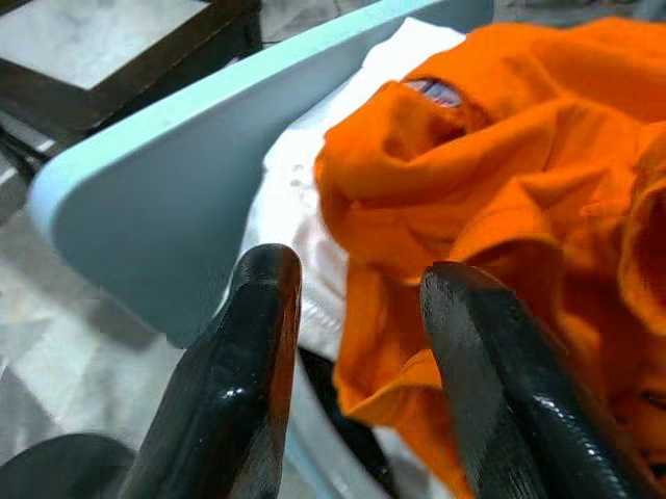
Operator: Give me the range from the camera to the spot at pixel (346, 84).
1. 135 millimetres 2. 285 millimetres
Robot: 2
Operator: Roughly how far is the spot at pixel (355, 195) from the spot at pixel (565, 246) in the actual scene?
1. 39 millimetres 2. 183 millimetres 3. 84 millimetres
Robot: 3
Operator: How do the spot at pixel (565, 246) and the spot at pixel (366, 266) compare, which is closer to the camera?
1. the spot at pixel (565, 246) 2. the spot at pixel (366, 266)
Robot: 1
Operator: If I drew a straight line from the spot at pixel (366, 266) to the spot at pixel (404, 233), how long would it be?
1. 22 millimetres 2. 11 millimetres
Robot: 1
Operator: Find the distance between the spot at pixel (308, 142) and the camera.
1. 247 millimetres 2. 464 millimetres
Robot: 1
